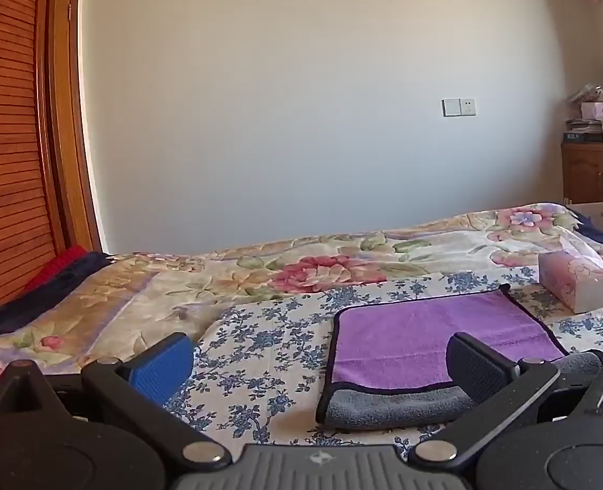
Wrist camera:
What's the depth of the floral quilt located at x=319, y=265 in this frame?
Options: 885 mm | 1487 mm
885 mm

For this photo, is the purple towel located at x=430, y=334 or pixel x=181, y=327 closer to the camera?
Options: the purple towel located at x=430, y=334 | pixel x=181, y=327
the purple towel located at x=430, y=334

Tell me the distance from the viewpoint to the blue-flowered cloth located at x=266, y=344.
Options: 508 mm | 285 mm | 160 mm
508 mm

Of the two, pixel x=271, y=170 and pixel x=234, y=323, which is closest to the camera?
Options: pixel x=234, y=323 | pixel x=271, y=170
pixel x=234, y=323

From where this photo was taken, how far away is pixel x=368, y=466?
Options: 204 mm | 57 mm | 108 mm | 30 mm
57 mm

